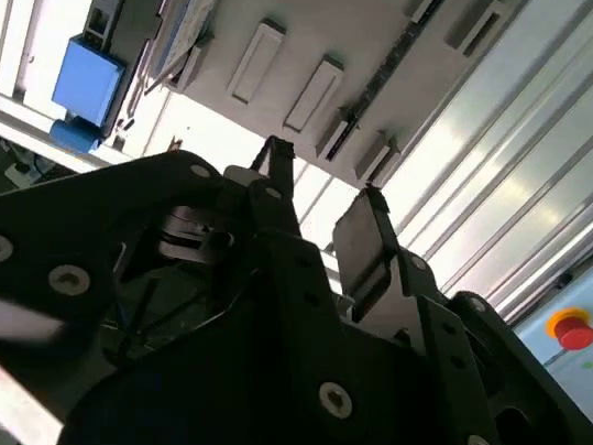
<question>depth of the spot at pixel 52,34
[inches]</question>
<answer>11.9</answer>
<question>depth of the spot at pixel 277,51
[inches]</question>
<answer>11.7</answer>
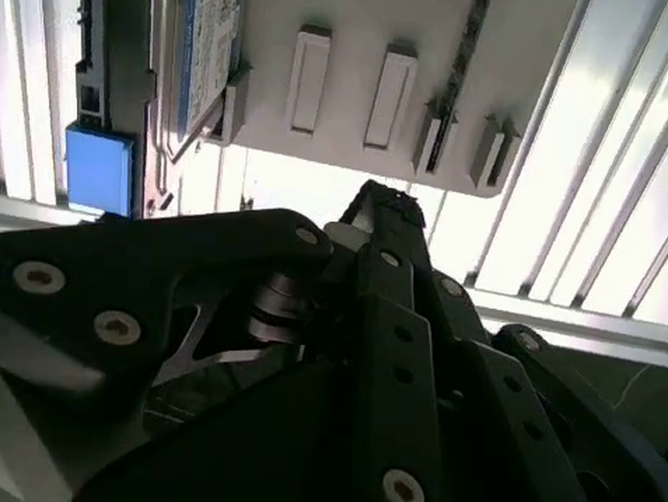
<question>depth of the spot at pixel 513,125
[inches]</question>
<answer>12.6</answer>
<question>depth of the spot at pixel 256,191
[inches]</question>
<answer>14.2</answer>
